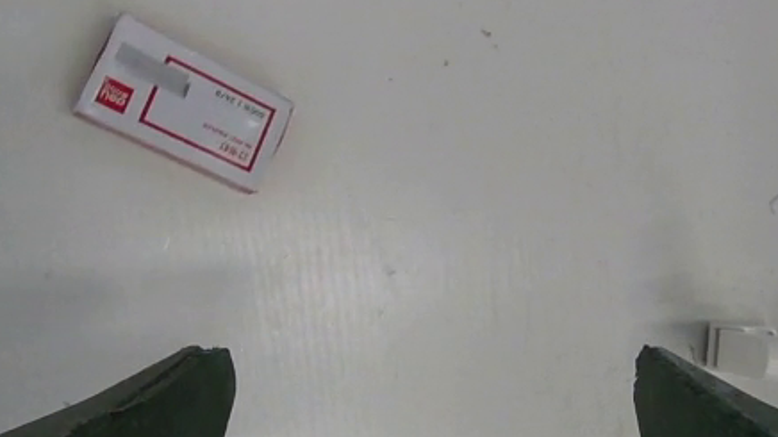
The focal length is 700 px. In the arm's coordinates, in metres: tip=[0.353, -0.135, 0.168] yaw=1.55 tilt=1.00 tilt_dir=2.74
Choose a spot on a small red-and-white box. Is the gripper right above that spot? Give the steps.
Small red-and-white box: at (154, 91)
Spot straight below the gripper: (244, 324)
Error right in the picture: about -0.038 m
Error up in the picture: about 0.083 m
Picture right, in the arm's axes = (cos(yaw), sin(yaw)) = (cos(1.55), sin(1.55)) = (0.021, 1.000)
Picture up, in the arm's axes = (-sin(yaw), cos(yaw)) = (-1.000, 0.021)
Move = error right * picture right + error up * picture up = -0.038 * (0.021, 1.000) + 0.083 * (-1.000, 0.021) = (-0.084, -0.036) m
New position = tip + move = (0.353, -0.135) + (-0.084, -0.036) = (0.269, -0.171) m
Distance to move = sqrt((-0.084)^2 + (-0.036)^2) = 0.091 m
Lined up (within 0.02 m)? 0.091 >= 0.02, so no
